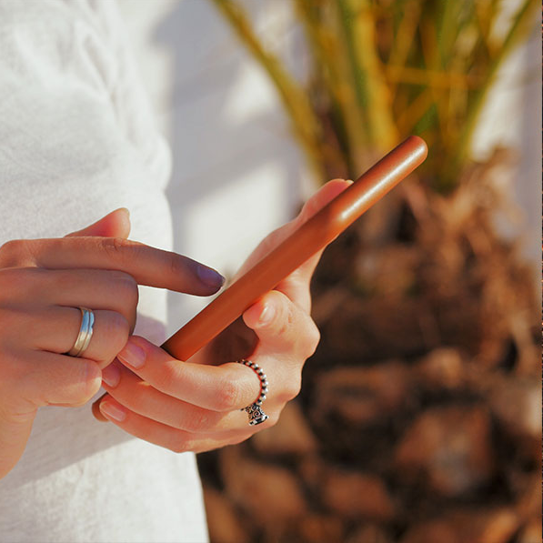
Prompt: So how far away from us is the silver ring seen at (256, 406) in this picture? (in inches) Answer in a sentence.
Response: The silver ring seen at (256, 406) sits 16.5 inches from the camera.

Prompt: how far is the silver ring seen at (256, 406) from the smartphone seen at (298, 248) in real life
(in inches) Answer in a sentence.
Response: The silver ring seen at (256, 406) lies at a distance from the smartphone seen at (298, 248) of about 3.4 inches.

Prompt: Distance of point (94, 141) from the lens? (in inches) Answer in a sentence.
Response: Along the camera's viewing axis, point (94, 141) is 18.0 inches out.

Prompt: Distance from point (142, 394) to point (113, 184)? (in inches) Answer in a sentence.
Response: A straight line from point (113, 184) to point (142, 394) would be 3.7 inches long.

